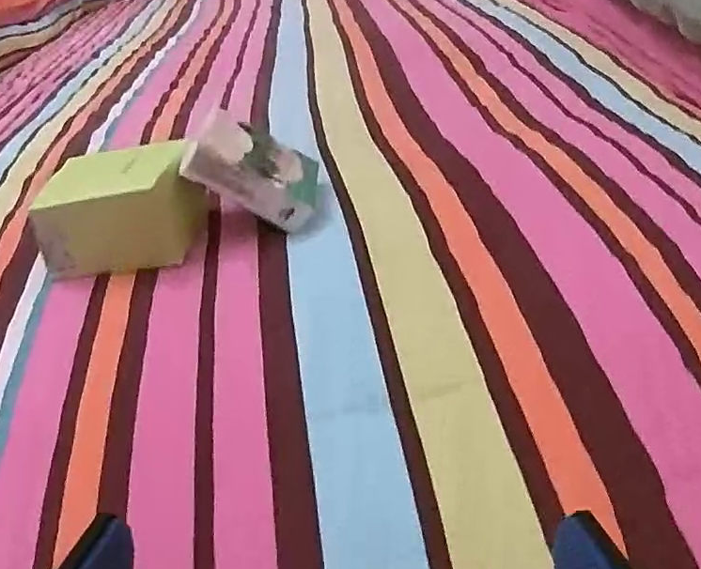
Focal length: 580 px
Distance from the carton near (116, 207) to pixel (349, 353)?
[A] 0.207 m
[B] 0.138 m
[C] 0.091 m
B
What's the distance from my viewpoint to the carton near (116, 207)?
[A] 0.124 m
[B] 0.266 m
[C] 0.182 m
B
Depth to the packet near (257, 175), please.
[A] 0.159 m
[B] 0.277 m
B
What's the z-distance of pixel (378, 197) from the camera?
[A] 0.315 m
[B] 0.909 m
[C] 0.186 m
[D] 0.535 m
A
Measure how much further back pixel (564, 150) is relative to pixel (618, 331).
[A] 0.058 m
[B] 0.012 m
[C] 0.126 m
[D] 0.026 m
C
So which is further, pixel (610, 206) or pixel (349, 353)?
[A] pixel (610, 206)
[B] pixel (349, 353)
A
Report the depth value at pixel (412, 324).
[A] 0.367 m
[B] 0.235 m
B
